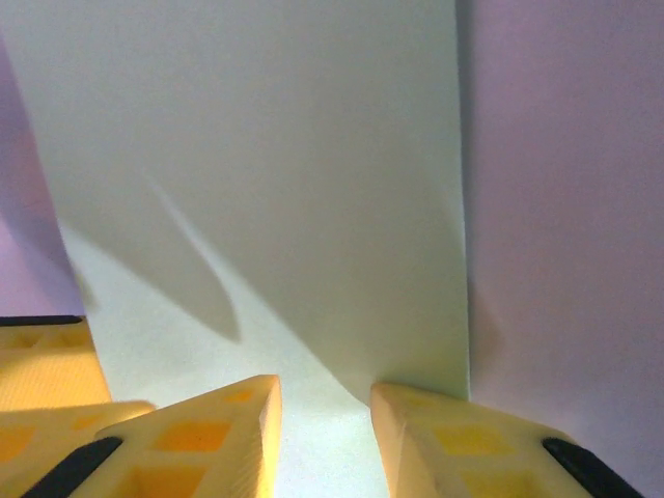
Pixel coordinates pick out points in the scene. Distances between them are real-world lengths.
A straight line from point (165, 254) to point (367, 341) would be 5.3 cm long.
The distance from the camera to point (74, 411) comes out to 8.8 cm.
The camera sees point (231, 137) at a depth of 7.9 cm.
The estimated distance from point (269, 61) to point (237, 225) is 3.4 cm.
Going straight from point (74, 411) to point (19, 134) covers 9.4 cm.
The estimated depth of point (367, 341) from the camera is 8.5 cm.
